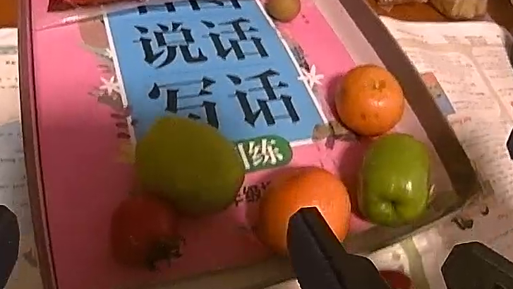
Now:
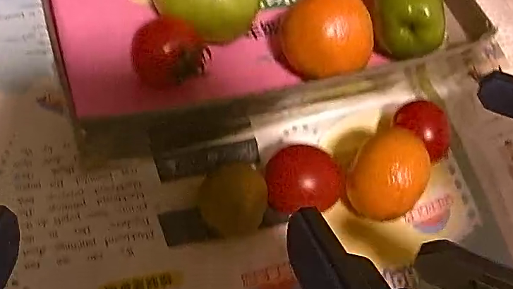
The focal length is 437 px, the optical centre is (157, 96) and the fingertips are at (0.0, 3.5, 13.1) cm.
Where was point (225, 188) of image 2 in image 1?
out of view
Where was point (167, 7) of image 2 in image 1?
[147, 184]
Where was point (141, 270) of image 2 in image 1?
out of view
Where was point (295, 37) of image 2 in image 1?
[273, 211]
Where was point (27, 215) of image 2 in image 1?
out of view
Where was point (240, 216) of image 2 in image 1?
out of view
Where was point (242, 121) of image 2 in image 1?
out of view
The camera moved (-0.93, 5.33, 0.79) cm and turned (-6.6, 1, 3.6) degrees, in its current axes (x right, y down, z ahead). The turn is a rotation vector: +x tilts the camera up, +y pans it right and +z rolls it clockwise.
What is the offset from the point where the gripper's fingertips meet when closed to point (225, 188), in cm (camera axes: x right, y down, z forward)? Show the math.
Match in image 1: out of view, so can't triangulate
Estimated depth ≈ 14.8 cm
Right of the camera = (x − centre x) × depth / focal length = (225 − 157) × 14.8 / 437 = 2.3 cm
Down from the camera = (y − centre y) × depth / focal length = (188 − 96) × 14.8 / 437 = 3.1 cm
From the fingertips = (right, down, depth) − fingertips = (2.3, 3.1, 14.8) − (0.0, 3.5, 13.1) = (2.3, -0.4, 1.7) cm
Between the fingers? no
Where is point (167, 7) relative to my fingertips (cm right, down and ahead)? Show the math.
Match in image 1: (147, 184)
Lens distortion: small
Without the rotation = (147, 184) rotated by (6.6, -1, -3.6) degrees = (143, 133)
Disparity in y = 133 − 7 = 126 px
Pixels from centre = 133 − 96 = 37 px
Depth = (focal length × move down − pixels from centre × move ahead) / disparity = (437 × 5.33 − 37 × 0.79) / 126 = (2329.21 − 29.23) / 126 = 2299.98 / 126 = 18.3 cm
Right of the camera = (x − centre x) × depth / focal length = (167 − 157) × 18.3 / 437 = 0.4 cm
Down from the camera = (y − centre y) × depth / focal length = (7 − 96) × 18.3 / 437 = -3.7 cm
From the fingertips = (right, down, depth) − fingertips = (0.4, -3.7, 18.3) − (0.0, 3.5, 13.1) = (0.4, -7.2, 5.2) cm
Between the fingers? no
